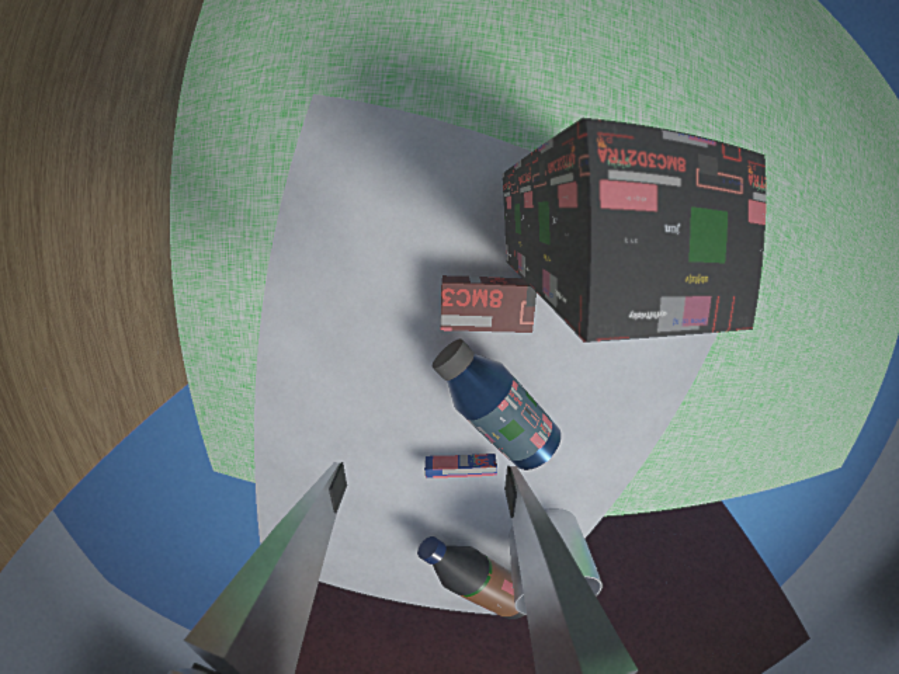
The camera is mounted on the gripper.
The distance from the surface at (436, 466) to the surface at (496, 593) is 196 mm.
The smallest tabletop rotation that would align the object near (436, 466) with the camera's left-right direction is 3°.
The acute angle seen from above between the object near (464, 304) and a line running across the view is 2°.
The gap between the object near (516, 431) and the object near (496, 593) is 134 mm.
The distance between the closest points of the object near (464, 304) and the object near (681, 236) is 12 mm.
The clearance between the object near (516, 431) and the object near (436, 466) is 17 mm.
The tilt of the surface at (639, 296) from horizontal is 0°.
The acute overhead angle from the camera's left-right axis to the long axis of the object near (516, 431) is 49°.
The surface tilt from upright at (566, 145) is 0°.
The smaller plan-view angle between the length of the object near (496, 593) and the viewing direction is 40°.
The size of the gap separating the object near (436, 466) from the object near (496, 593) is 90 mm.
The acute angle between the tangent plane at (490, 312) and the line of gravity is 90°.
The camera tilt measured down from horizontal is 69°.
